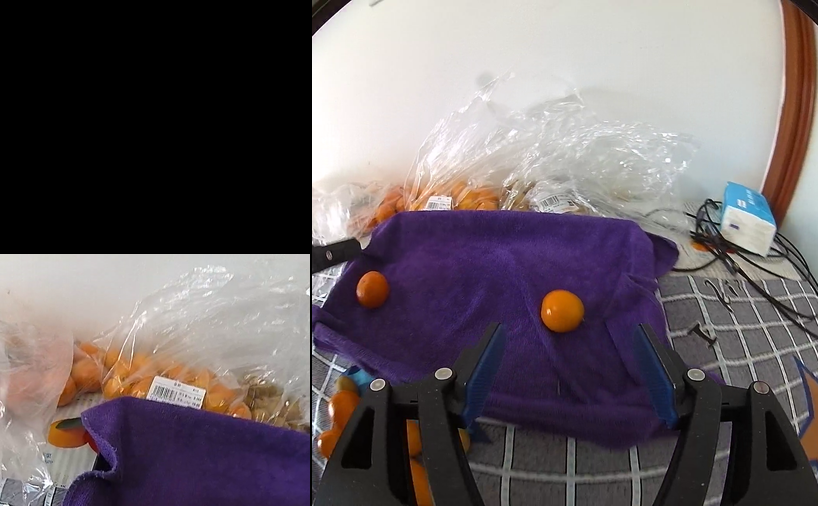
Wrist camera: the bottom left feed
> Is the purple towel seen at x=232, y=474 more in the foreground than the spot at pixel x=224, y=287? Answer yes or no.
Yes
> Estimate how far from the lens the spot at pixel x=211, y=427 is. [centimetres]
23.8
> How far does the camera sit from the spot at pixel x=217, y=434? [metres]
0.238
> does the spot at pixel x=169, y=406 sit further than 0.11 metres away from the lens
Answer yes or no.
Yes
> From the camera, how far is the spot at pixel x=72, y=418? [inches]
10.6
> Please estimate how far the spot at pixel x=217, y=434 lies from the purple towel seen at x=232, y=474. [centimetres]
3.9
